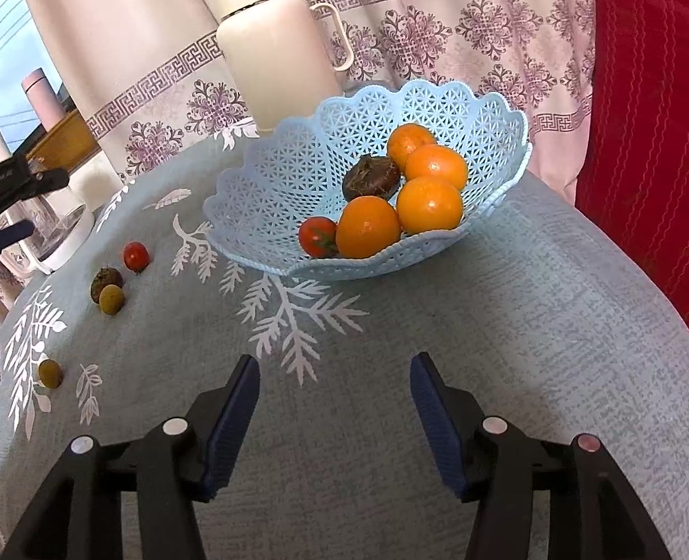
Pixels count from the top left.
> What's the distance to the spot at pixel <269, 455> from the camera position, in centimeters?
13.4
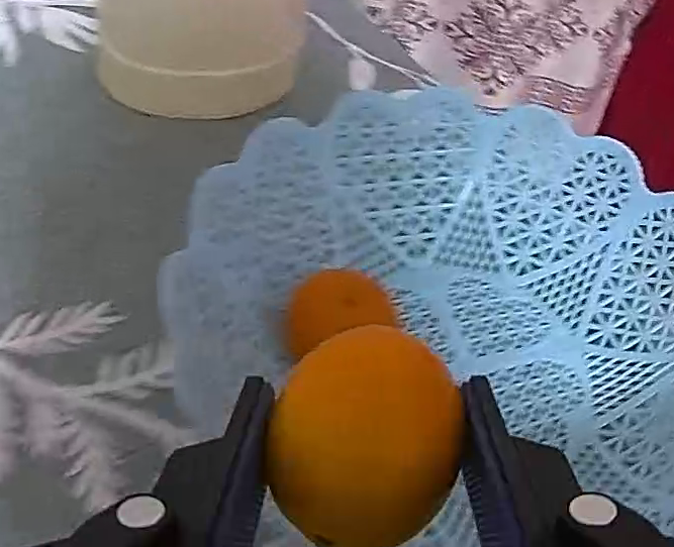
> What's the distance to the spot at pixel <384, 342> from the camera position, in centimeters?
11.4
